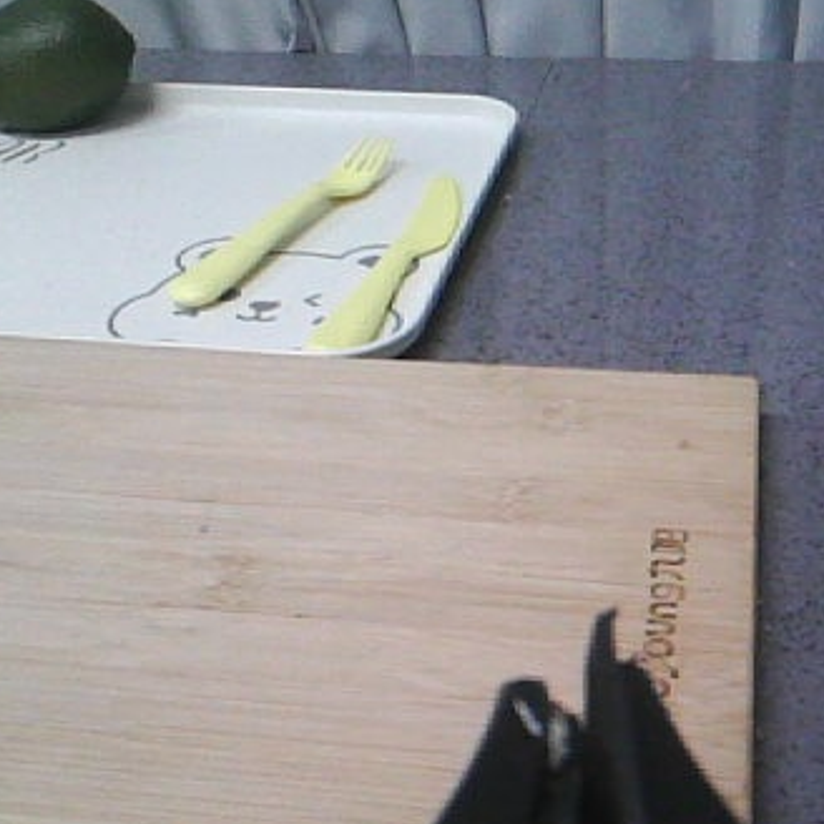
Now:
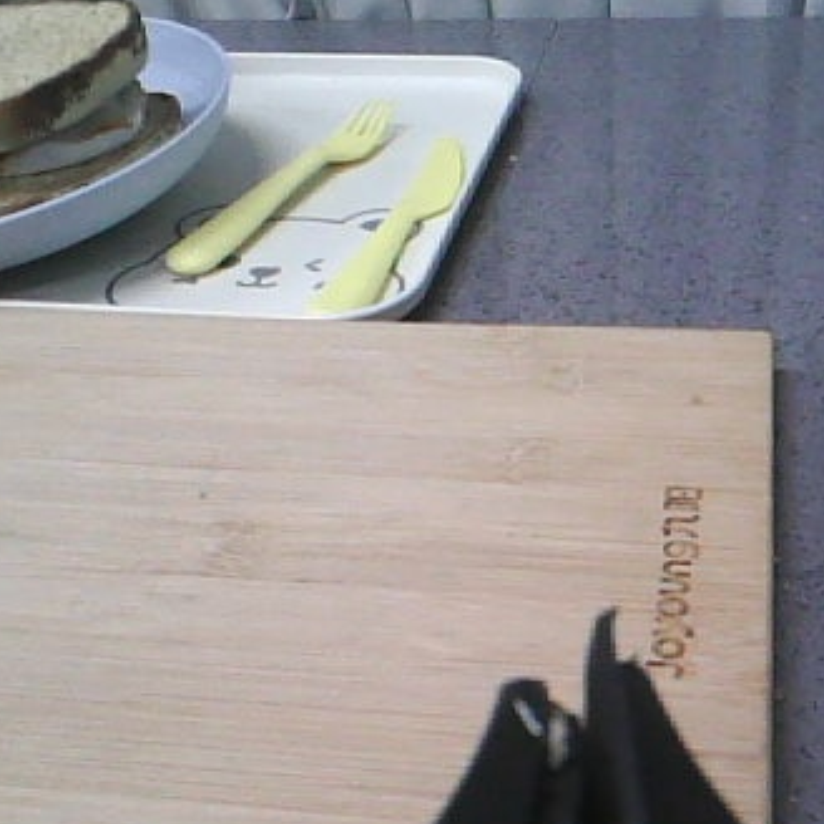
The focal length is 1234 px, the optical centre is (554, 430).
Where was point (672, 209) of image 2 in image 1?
[662, 251]
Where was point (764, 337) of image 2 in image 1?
[750, 382]
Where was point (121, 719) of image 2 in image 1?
[123, 750]
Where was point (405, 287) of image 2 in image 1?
[402, 325]
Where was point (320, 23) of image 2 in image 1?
[320, 57]
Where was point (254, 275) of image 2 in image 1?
[254, 308]
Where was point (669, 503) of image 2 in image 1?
[656, 545]
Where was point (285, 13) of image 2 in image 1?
[285, 46]
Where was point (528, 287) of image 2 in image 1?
[522, 326]
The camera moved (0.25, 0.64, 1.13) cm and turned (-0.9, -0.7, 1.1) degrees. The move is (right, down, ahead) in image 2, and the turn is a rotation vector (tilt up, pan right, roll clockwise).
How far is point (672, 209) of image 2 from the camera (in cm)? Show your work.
Same point in image 1: (662, 251)
Lens distortion: small
With the camera's turn undone = (662, 251) rotated by (0.9, 0.7, -1.1) degrees = (674, 229)
Parallax in y = 229 − 209 = 20 px
Pixels from centre = 229 − 430 = -201 px
Depth = (focal length × move down − pixels from centre × move ahead) / parallax = (1234 × 0.64 − (-201) × 1.13) / 20 = (789.76 − (-227.13)) / 20 = 1016.89 / 20 = 50.8 cm
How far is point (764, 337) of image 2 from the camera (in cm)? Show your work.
Same point in image 1: (750, 382)
Lens distortion: small
With the camera's turn undone = (750, 382) rotated by (0.9, 0.7, -1.1) degrees = (764, 359)
Parallax in y = 359 − 337 = 22 px
Pixels from centre = 359 − 430 = -71 px
Depth = (focal length × move down − pixels from centre × move ahead) / parallax = (1234 × 0.64 − (-71) × 1.13) / 22 = (789.76 − (-80.23)) / 22 = 869.99 / 22 = 39.5 cm
